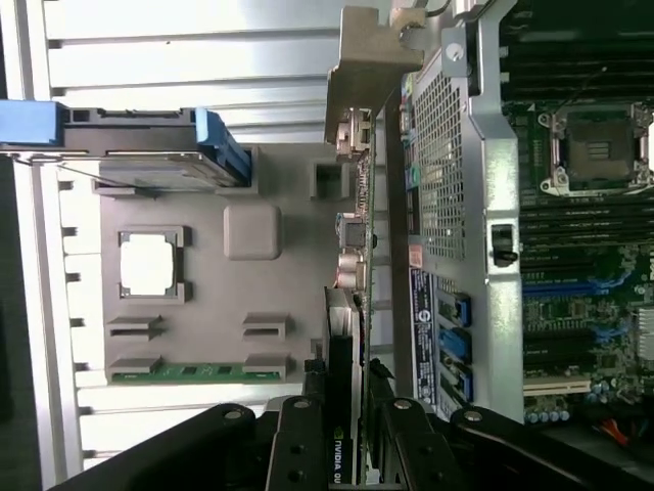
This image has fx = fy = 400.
[INFO] front-most of the blue-tabbed holder near (134,144), the tray near (286,297): blue-tabbed holder
[INFO] depth of the point at (50,225) (m): 0.352
[INFO] more distant of the point at (131,165) / the point at (424,331): point at (424,331)
[INFO] estimated depth of the green memory stick near (193,369) (m): 0.339
[INFO] depth reading for the square CPU chip near (148,264) (m): 0.330
[INFO] the point at (285,93) depth value (m): 0.350
[INFO] depth at the point at (134,155) (m): 0.197
